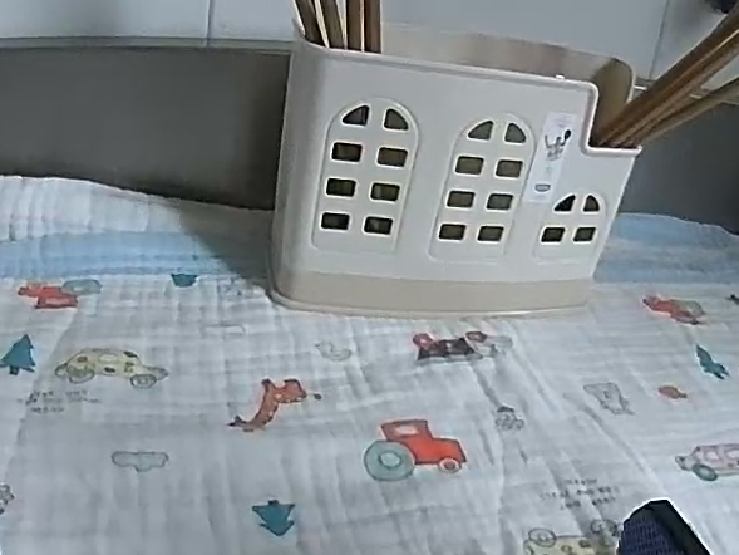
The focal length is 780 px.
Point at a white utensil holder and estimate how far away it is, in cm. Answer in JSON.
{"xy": [442, 181], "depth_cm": 38.1}
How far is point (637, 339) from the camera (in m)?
0.427
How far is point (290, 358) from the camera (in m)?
0.375
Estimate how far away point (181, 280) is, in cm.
42.5
